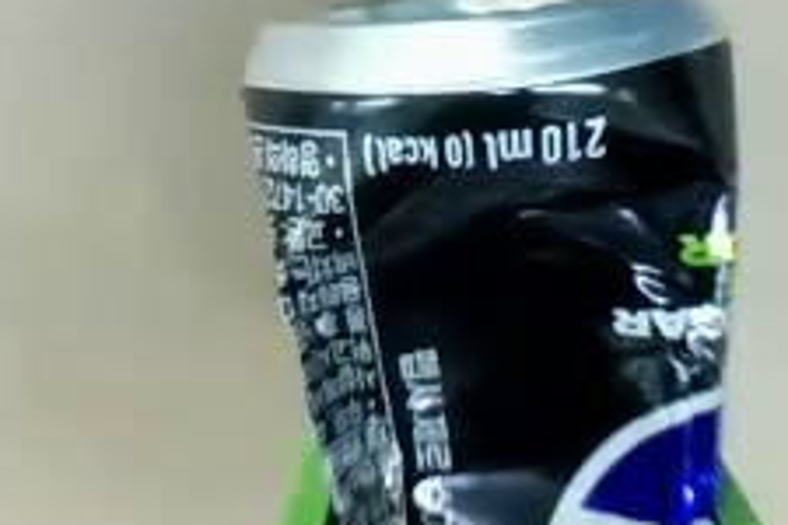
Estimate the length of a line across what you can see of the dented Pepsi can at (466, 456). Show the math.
Physical size ≈ 3.8 cm
Endpoints: (323, 466), (718, 440)
Size in pixels = sqrt((718 - 323)^2 + (466 - 440)^2) = 396 px
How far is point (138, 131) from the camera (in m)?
0.211
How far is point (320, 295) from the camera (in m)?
0.117
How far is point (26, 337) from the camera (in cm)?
21.6
